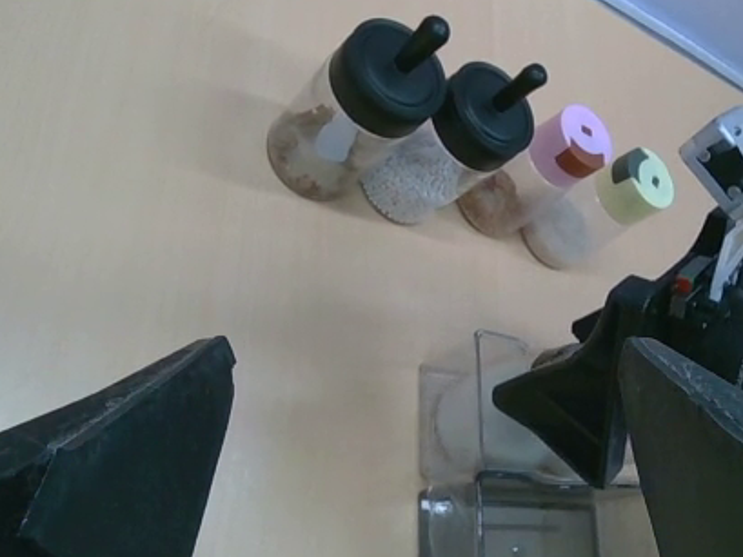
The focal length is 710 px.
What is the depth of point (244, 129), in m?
0.443
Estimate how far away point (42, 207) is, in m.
0.359
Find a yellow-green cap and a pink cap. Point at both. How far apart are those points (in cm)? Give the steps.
Yellow-green cap: pixel (636, 189), depth ≈ 48.2 cm
Pink cap: pixel (571, 146), depth ≈ 45.4 cm
Difference across the image ≈ 5.5 cm
Depth difference = 48.2 − 45.4 = 2.8 cm
Straight-line distance = √(difference across the image² + depth difference²) = √(5.5² + 2.8²) = 6.2 cm
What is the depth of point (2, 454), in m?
0.087
